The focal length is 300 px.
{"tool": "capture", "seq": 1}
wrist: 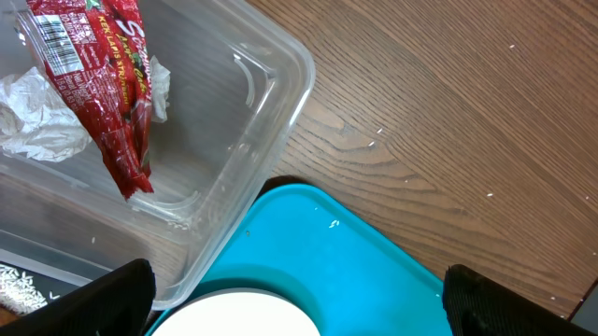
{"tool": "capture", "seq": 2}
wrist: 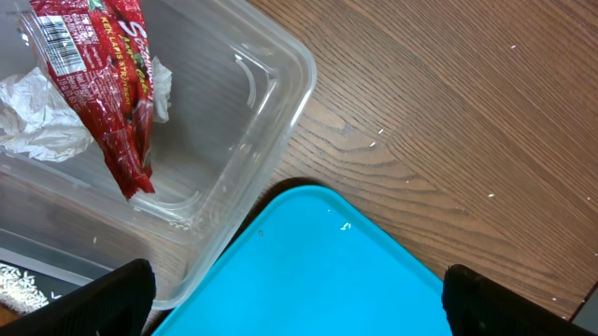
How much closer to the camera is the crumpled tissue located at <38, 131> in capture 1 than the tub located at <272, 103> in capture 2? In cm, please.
7.0 cm
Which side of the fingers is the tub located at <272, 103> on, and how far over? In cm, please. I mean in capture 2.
2.4 cm left
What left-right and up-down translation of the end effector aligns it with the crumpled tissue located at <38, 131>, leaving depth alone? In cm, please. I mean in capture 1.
17.7 cm left, then 0.6 cm up
